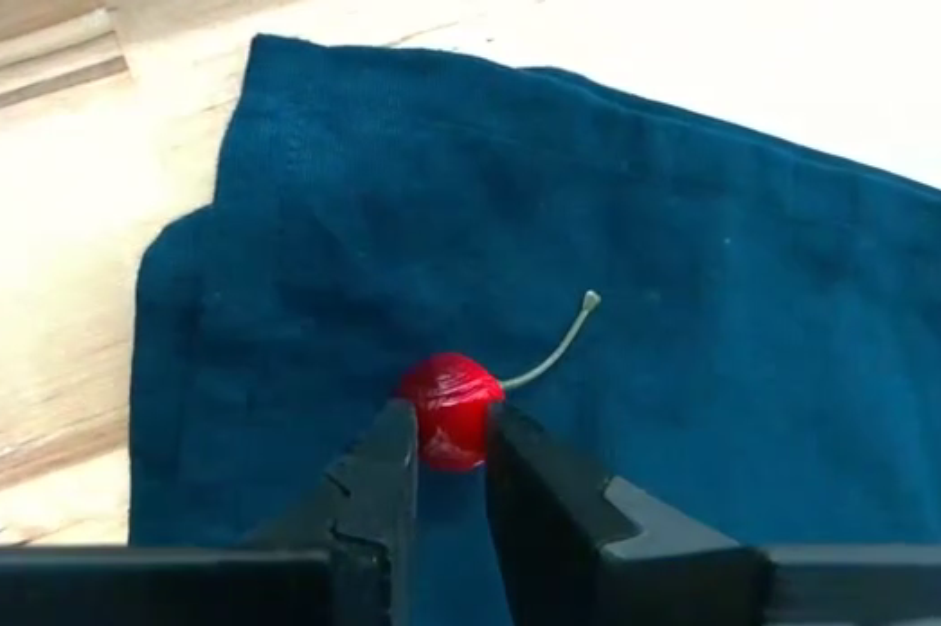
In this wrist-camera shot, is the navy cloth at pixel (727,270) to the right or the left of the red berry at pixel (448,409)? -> Right.
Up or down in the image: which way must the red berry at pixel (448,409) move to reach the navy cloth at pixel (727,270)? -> Up.
